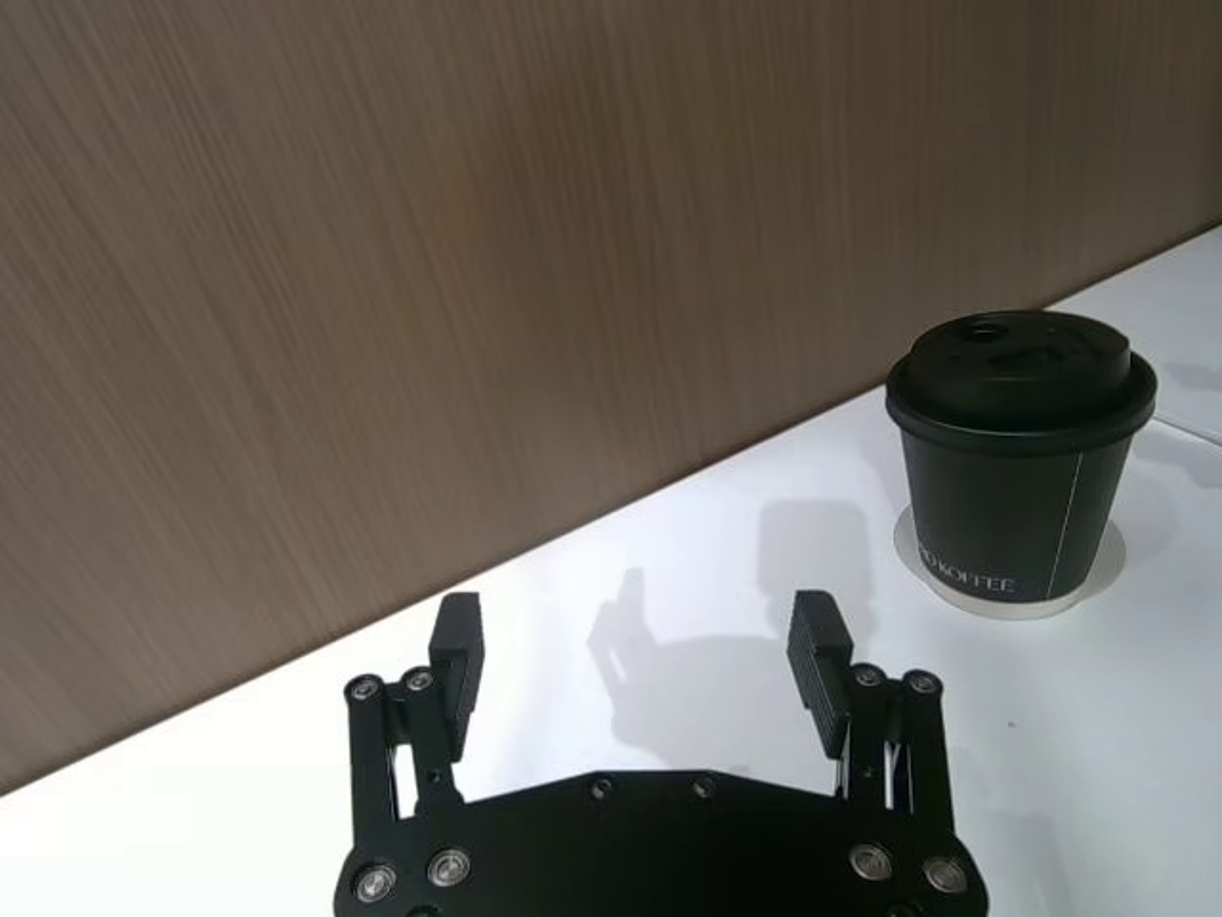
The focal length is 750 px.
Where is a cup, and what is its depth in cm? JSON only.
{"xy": [1020, 409], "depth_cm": 23.9}
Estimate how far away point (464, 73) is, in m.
0.311
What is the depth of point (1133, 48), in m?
0.483
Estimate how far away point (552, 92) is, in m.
0.330
